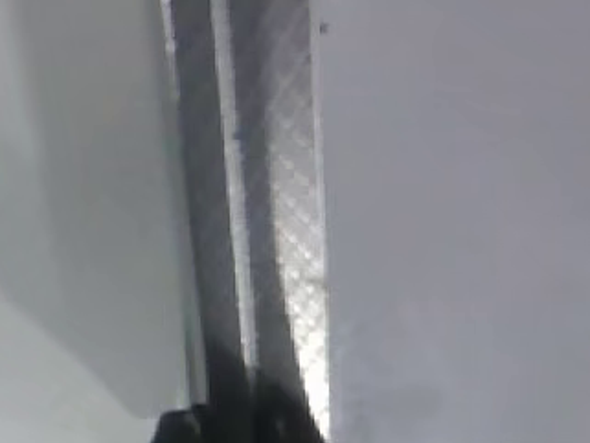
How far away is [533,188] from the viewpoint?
158 mm

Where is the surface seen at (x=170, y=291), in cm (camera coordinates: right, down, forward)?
(-2.0, 1.1, 14.6)

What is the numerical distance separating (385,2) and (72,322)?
0.231 feet

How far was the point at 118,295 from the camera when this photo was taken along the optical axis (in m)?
0.145

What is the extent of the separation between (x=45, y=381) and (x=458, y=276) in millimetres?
74

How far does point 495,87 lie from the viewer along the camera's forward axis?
148 mm

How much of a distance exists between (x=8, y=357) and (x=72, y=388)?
1.2 cm

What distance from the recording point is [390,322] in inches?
6.36

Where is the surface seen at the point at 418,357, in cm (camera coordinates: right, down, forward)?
(2.2, 2.5, 16.6)

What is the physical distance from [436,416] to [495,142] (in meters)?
0.054

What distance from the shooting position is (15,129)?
0.424ft

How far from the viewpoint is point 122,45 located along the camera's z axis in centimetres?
12.7

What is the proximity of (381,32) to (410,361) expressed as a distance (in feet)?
0.199

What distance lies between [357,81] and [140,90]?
0.034 meters

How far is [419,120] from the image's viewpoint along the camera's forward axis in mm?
148

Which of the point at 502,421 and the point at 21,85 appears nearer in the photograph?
the point at 21,85

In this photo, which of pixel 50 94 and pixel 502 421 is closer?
pixel 50 94

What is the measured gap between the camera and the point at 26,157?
0.431ft

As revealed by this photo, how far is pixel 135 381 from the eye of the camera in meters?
0.152

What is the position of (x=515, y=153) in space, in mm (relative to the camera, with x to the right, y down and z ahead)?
(36, -11, 154)
